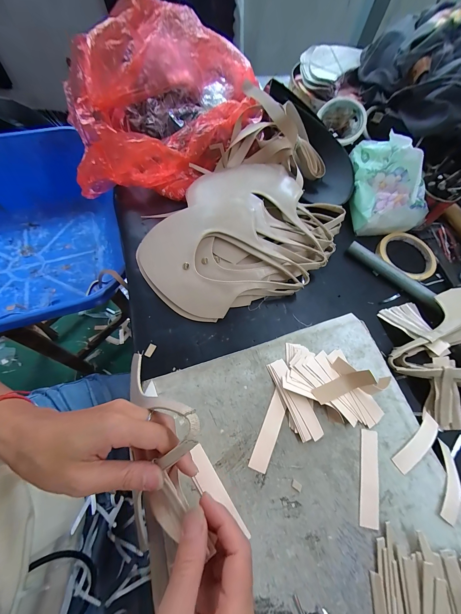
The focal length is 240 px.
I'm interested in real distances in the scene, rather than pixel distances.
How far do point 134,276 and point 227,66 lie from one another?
0.434m

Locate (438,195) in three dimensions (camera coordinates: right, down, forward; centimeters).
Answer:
(32.3, -17.3, 37.6)

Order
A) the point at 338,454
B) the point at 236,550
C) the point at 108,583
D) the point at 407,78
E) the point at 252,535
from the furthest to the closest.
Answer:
1. the point at 407,78
2. the point at 108,583
3. the point at 338,454
4. the point at 252,535
5. the point at 236,550

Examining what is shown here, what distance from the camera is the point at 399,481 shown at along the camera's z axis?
0.257 m

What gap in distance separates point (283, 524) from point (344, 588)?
0.071 metres

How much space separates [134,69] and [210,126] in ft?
0.617

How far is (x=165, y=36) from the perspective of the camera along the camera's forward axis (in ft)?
1.324

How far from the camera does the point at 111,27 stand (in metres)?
0.420

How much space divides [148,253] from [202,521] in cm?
31.8

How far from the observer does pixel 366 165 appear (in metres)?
0.404

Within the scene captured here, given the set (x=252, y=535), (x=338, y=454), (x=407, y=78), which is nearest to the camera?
(x=252, y=535)

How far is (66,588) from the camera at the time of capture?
268 mm

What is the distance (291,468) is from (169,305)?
24.1 centimetres

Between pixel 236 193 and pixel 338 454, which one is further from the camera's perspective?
pixel 236 193

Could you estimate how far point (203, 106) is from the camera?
42.1 cm

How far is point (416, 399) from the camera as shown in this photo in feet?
1.045

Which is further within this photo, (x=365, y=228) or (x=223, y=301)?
(x=365, y=228)

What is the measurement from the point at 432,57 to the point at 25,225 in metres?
0.974

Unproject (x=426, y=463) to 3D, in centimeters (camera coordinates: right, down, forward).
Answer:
(21.5, 17.2, 26.6)

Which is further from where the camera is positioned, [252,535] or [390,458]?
[390,458]

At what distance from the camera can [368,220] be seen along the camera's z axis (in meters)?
0.392

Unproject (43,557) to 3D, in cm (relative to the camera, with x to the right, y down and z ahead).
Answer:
(-19.1, 25.6, 24.7)

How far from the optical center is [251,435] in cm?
26.4
